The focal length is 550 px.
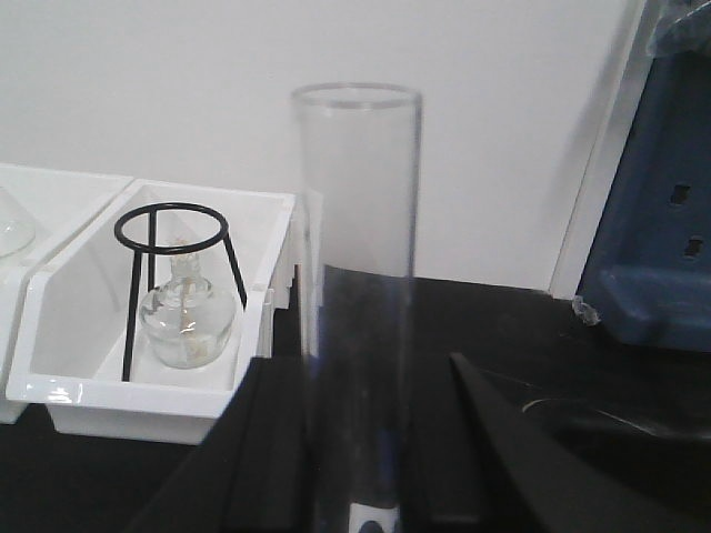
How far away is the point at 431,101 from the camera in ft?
1.79

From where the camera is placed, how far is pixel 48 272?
0.38 m

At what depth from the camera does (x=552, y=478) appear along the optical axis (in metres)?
0.07

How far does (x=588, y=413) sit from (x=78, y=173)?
20.03 inches

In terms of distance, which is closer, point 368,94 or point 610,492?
point 610,492

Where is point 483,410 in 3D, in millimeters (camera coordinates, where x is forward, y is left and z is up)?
(89, -21, -26)

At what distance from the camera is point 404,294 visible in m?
0.09

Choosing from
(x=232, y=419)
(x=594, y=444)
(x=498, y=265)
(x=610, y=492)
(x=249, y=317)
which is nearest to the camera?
(x=610, y=492)

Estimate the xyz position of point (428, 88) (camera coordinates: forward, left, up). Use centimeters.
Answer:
(54.1, -7.1, 15.9)

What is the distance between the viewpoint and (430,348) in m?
0.53

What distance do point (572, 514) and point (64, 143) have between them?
2.081ft

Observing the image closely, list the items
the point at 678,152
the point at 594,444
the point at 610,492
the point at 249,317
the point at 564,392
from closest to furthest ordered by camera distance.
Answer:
the point at 610,492, the point at 249,317, the point at 594,444, the point at 564,392, the point at 678,152

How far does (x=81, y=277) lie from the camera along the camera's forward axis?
416 mm

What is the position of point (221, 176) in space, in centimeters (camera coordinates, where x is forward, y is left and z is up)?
(59.4, 14.3, 8.1)

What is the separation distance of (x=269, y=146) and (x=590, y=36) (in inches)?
12.77

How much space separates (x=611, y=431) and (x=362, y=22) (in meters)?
0.42

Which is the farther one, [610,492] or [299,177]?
[299,177]

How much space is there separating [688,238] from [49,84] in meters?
0.67

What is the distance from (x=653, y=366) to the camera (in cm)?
53.0

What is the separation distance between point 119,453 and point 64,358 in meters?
0.08

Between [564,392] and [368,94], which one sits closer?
[564,392]

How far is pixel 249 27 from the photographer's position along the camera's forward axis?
1.714ft

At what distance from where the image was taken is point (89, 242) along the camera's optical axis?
42.2 centimetres
